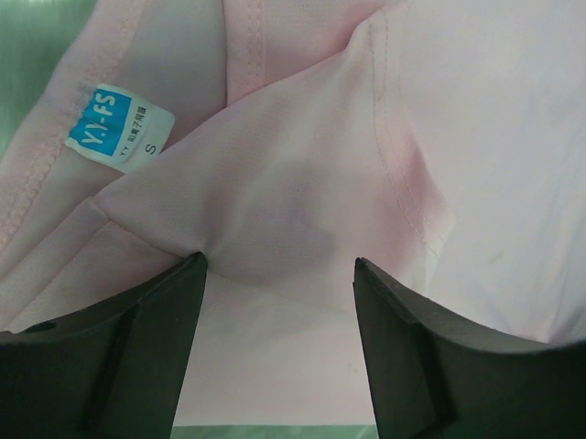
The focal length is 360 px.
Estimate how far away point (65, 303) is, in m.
0.128
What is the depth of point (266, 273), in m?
0.166
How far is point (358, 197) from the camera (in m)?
0.176
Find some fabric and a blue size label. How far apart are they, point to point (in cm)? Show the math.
Fabric: pixel (401, 134), depth ≈ 17.6 cm
Blue size label: pixel (98, 130), depth ≈ 11.6 cm
Difference in the image plane ≈ 11.8 cm
Depth difference = 17.6 - 11.6 = 6.0 cm
Total distance = √(difference in the image plane² + depth difference²) = √(11.8² + 6.0²) = 13.2 cm
